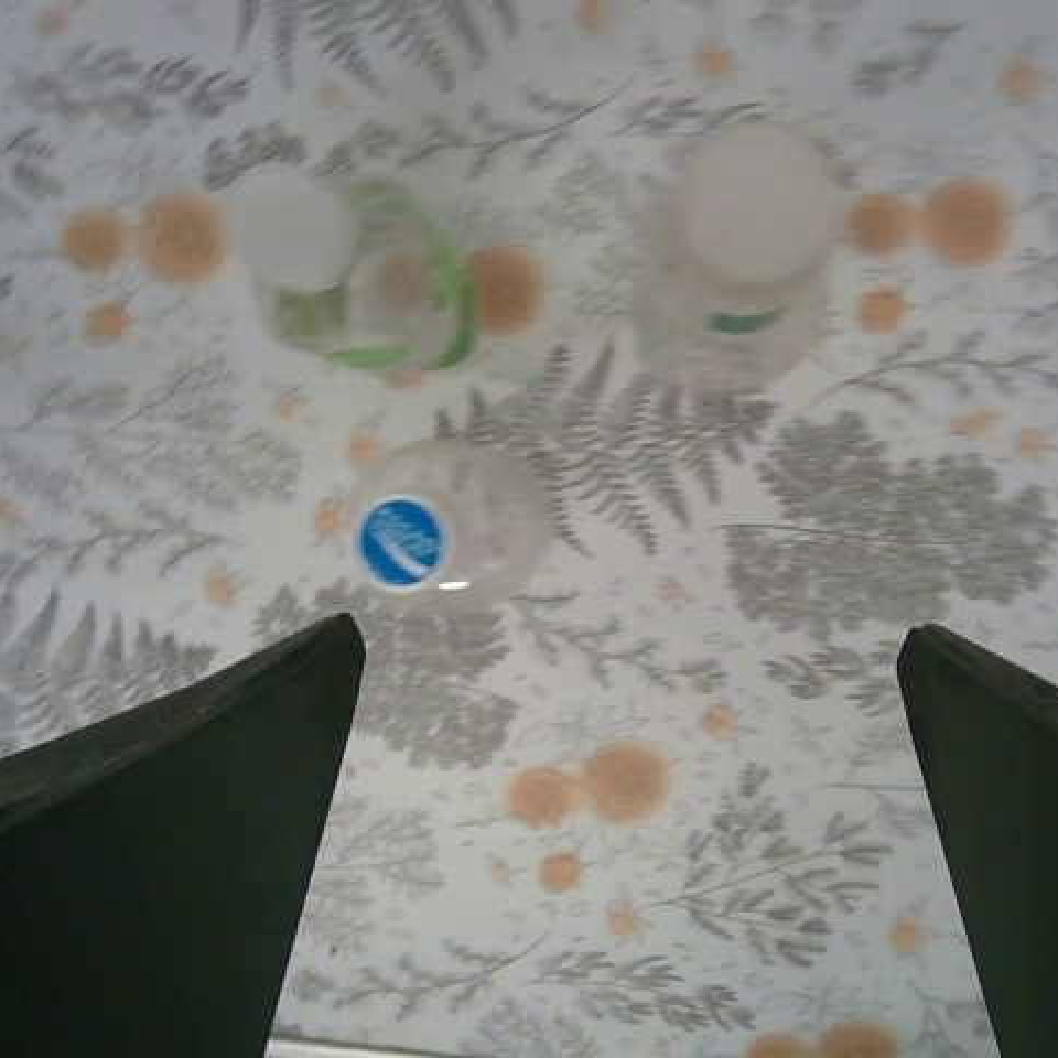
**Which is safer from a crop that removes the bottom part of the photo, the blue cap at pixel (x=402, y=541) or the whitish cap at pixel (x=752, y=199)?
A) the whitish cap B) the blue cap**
A

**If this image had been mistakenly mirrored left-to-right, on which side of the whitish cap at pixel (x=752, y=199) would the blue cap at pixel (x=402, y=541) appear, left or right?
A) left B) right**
B

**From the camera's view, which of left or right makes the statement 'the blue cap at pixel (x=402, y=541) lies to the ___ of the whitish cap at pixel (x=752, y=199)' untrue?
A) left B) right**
B

